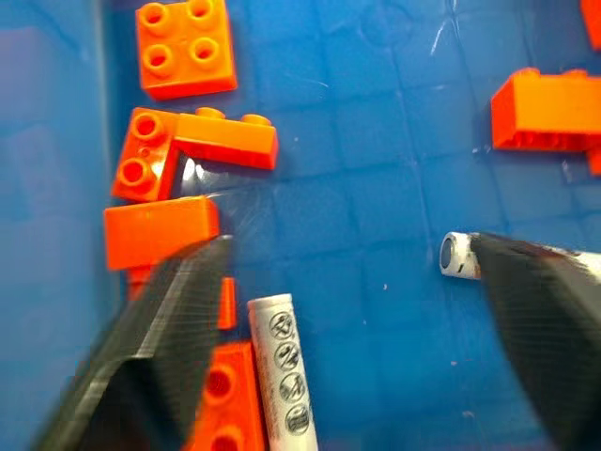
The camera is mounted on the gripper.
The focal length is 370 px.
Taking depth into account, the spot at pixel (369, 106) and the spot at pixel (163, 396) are 12.7 centimetres apart.
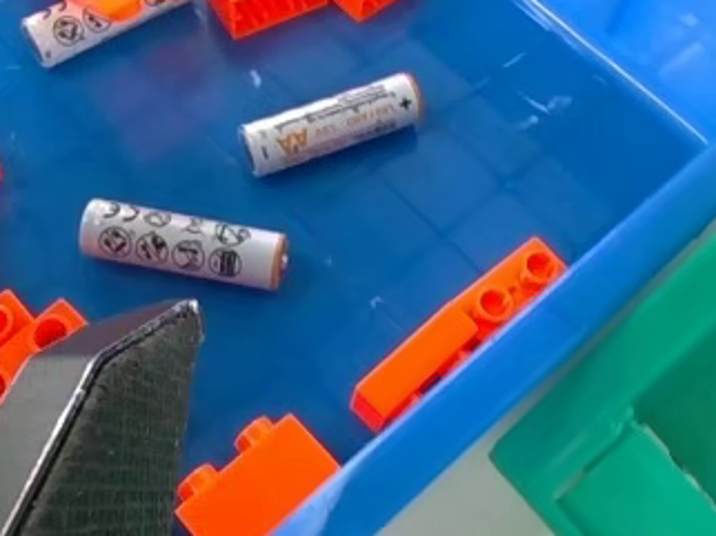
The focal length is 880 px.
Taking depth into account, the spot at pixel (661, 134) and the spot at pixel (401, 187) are 7.7 centimetres apart.
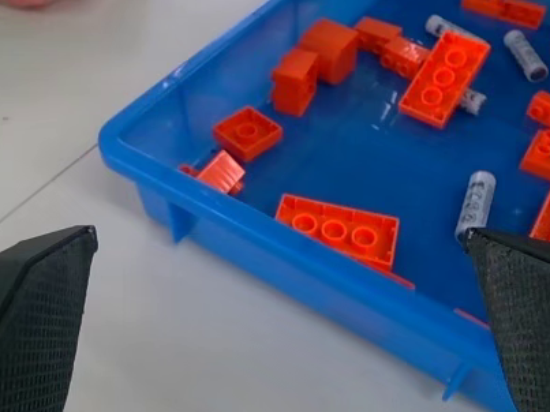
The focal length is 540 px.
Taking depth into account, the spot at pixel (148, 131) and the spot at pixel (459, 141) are 18.0 centimetres apart.
